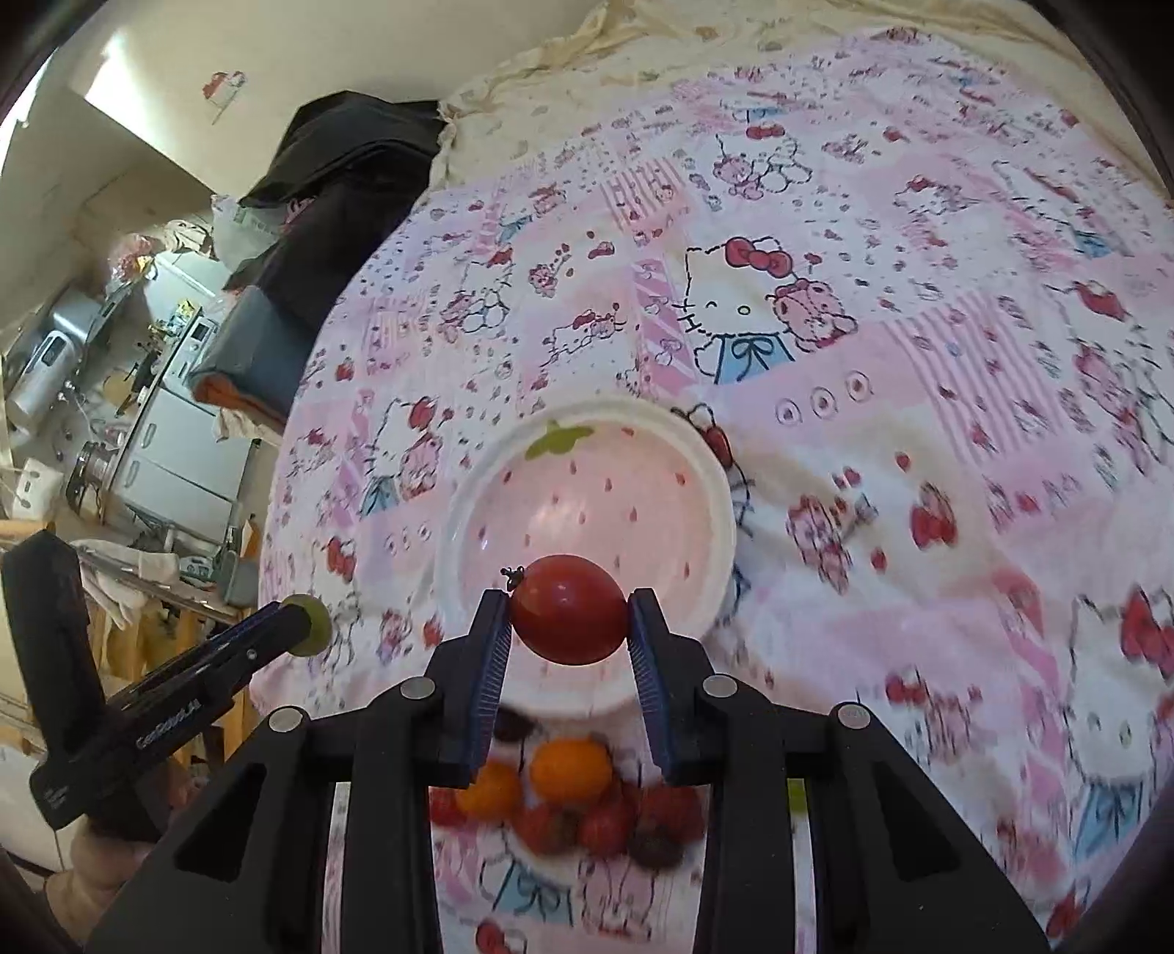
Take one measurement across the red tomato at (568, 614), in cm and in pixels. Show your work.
Physical size ≈ 3.1 cm
Edges: (557, 554), (578, 665)
Apparent size = √((578 - 557)² + (665 - 554)²) = 113 px
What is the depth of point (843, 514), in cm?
19.5
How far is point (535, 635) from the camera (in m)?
0.11
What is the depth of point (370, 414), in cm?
44.2
